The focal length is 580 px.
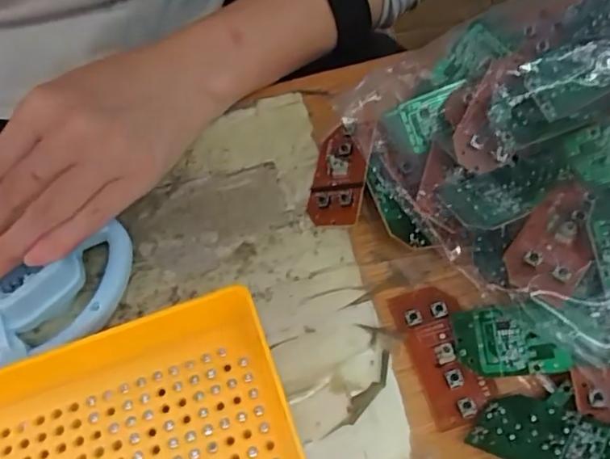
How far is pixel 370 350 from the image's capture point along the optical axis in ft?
0.829

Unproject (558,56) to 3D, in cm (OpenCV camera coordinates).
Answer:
(11.2, -7.6, 25.7)

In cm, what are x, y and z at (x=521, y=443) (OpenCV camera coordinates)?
(8.0, 7.9, 21.5)

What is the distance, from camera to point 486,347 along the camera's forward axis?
0.242 meters

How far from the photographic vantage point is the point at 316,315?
0.859ft

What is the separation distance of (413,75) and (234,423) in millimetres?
193

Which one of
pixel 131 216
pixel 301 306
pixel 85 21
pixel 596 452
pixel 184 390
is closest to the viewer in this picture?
pixel 596 452

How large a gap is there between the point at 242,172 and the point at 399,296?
0.105m

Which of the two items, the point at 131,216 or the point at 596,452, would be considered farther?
the point at 131,216

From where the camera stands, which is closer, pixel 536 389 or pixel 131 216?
pixel 536 389

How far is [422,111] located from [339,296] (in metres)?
0.105

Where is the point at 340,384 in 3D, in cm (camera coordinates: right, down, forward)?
(1.5, 6.5, 24.5)

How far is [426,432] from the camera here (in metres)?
0.235

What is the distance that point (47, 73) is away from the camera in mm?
339

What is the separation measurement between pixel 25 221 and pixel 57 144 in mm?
36

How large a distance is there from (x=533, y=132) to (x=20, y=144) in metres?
0.230

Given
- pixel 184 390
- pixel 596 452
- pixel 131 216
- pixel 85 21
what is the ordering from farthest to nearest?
1. pixel 85 21
2. pixel 131 216
3. pixel 184 390
4. pixel 596 452

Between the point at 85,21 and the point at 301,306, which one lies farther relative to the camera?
the point at 85,21

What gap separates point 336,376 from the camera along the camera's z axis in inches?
9.74

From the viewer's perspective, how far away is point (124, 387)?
24.0 centimetres

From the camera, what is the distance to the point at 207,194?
0.988ft

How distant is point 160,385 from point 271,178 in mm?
117

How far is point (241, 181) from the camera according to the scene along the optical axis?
304 millimetres
